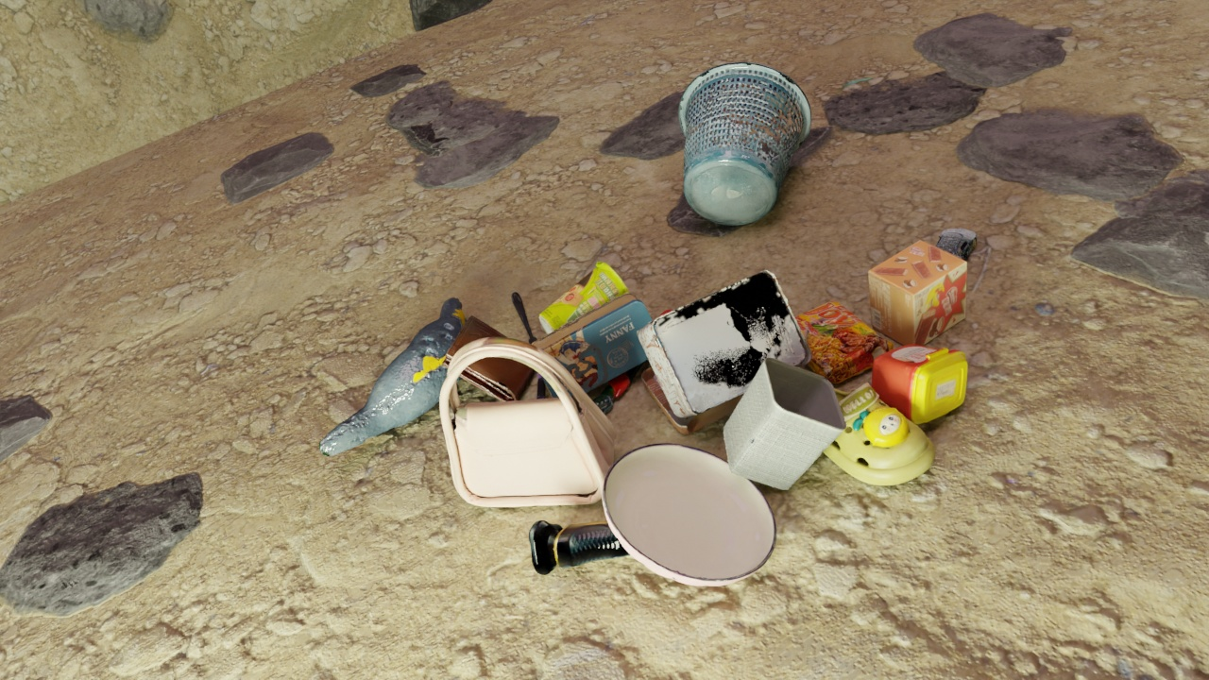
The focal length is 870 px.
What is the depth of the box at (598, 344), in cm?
118.2
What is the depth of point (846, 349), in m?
1.11
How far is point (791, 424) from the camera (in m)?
0.93
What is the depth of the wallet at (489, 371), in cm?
123.8
